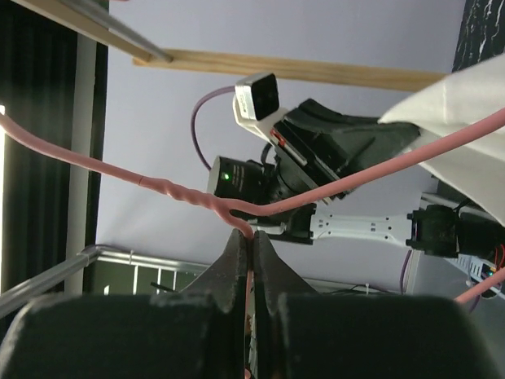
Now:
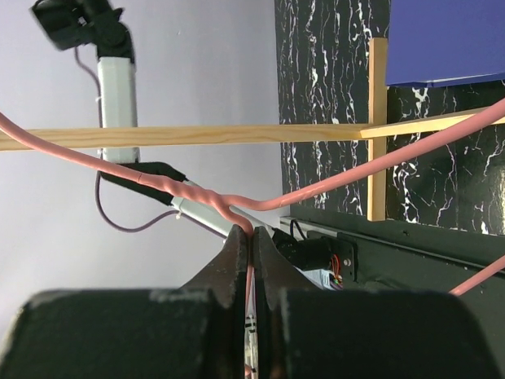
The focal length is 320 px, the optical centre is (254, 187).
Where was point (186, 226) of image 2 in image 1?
hidden
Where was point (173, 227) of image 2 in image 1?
hidden
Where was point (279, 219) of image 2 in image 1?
[421, 195]
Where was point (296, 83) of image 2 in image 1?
[491, 39]
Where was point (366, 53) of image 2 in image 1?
out of view
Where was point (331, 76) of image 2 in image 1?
out of view
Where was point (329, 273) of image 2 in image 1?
[483, 263]
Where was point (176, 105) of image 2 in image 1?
[336, 56]
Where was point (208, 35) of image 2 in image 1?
out of view
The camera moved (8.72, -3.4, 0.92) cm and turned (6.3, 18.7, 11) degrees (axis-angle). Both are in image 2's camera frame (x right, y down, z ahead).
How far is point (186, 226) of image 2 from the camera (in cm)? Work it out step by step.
Match in image 1: hidden, so can't triangulate
Depth by eye: about 90.3 cm
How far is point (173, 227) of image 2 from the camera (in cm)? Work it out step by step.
Match in image 1: hidden, so can't triangulate
Depth by eye: about 89.5 cm
